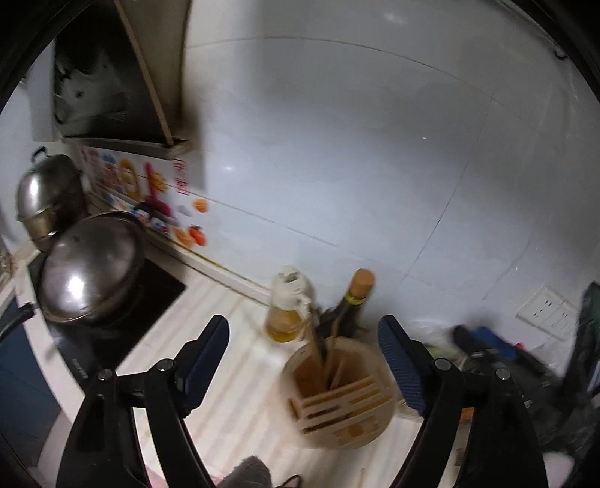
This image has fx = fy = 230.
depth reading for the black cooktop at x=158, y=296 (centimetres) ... 48.8
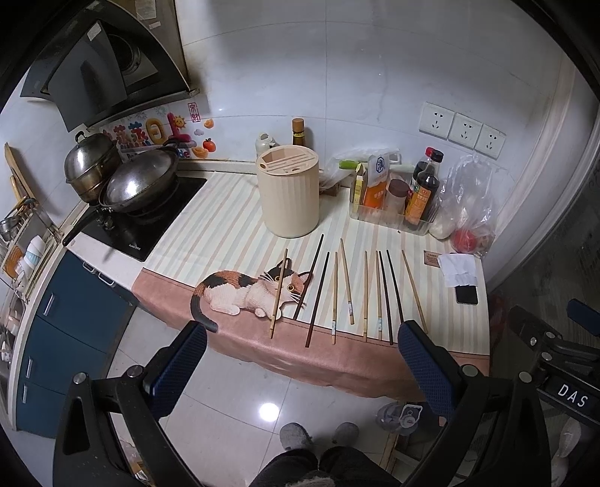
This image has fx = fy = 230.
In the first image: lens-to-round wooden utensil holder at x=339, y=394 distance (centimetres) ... 23.2
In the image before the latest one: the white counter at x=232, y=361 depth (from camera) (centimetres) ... 41.9
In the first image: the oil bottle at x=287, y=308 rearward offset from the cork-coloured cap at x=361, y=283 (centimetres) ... 6.7
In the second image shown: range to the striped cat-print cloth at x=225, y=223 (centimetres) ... 64.8
